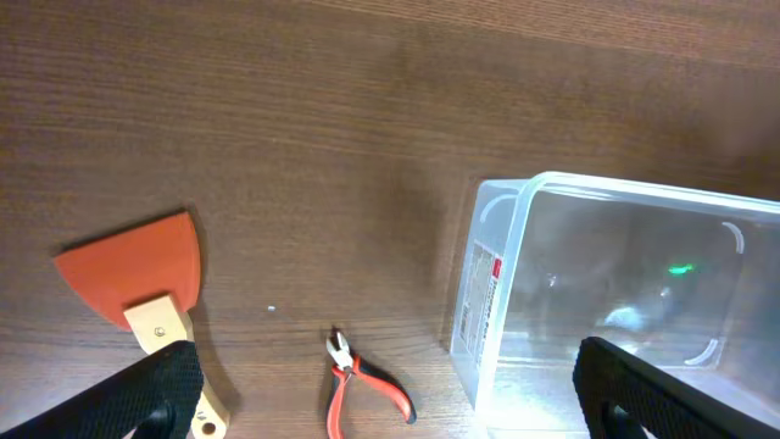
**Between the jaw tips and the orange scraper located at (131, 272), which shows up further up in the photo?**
In the photo, the orange scraper located at (131, 272) appears further up.

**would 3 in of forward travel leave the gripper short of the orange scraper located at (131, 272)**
Yep.

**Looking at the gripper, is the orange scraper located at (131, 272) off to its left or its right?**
For the orange scraper located at (131, 272), it's left.

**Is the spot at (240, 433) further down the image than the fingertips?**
Yep.

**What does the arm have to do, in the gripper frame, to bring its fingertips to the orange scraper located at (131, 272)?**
Shift 7.5 in left, 3.6 in down and 6.8 in forward.

